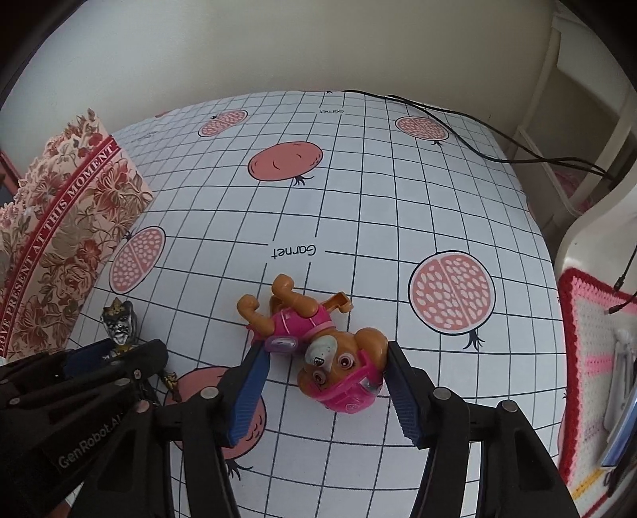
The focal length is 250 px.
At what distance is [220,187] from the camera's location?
19.9 cm

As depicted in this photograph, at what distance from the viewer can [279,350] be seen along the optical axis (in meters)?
0.108

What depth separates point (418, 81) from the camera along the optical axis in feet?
0.907

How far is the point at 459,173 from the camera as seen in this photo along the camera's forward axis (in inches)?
7.99

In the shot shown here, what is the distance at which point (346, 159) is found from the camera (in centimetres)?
20.9

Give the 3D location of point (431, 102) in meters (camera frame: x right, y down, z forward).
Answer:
(0.185, -0.304, 0.303)

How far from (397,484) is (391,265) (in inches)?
5.55

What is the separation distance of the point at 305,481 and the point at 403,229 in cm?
18.1

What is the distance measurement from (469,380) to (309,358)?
105 millimetres

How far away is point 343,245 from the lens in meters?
0.167

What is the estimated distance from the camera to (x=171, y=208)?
192 mm

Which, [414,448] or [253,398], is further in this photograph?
[414,448]

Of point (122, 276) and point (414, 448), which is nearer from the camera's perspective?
point (414, 448)

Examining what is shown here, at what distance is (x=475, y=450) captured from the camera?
10.4 cm

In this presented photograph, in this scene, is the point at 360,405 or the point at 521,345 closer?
the point at 360,405

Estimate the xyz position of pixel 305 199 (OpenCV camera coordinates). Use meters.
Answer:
(-0.014, -0.065, 0.187)

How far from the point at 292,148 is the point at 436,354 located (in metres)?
0.222
